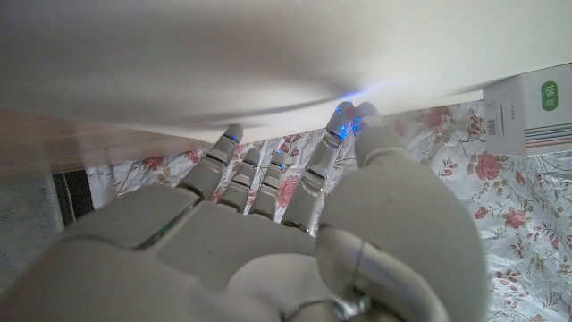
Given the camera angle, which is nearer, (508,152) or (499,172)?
(508,152)

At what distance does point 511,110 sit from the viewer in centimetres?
20.4

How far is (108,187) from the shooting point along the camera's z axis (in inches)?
19.58

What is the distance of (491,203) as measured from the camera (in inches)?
23.09

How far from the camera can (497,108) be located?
0.220 meters

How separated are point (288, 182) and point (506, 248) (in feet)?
2.219

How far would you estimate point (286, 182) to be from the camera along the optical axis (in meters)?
0.556

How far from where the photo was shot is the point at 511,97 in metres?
0.203

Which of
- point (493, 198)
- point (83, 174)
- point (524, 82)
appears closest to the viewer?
point (524, 82)

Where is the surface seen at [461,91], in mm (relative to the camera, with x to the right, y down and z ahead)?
(198, -81, 230)

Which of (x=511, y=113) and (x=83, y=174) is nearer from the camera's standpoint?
(x=511, y=113)

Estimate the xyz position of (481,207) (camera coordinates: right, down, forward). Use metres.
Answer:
(0.560, 0.105, 0.584)

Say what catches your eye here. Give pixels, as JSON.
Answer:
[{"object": "green box", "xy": [536, 113]}, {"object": "board", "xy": [267, 54]}]

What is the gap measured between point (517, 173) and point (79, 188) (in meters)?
1.193

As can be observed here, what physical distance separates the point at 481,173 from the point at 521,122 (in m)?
0.513

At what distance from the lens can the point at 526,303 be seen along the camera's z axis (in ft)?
1.996

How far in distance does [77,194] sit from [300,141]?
566 mm

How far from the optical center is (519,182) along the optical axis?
1.961ft
